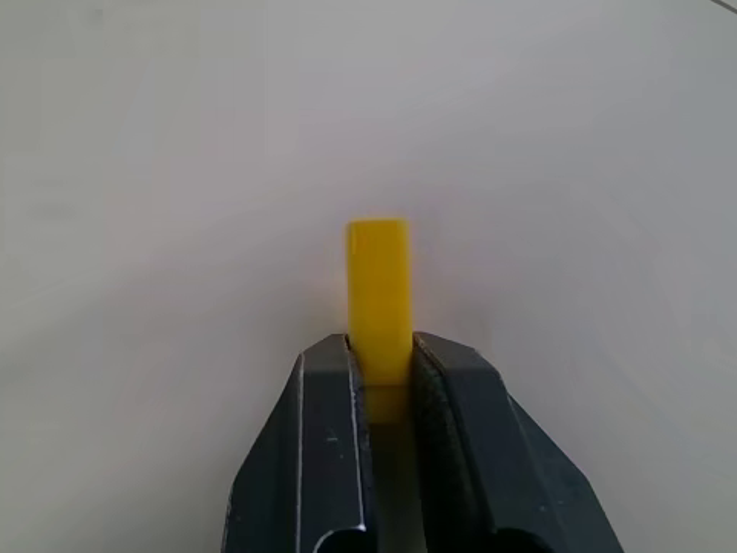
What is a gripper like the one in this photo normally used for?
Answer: It is used to grasp, hold and move objects.
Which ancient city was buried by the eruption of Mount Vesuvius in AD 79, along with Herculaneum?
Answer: Pompeii was buried along with Herculaneum in that eruption.
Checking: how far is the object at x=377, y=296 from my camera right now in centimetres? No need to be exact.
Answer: 9 centimetres
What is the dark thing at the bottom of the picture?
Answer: A two-fingered gripper
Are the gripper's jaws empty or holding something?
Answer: The jaws are closed on an object and holding it.
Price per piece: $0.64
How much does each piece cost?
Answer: $0.64
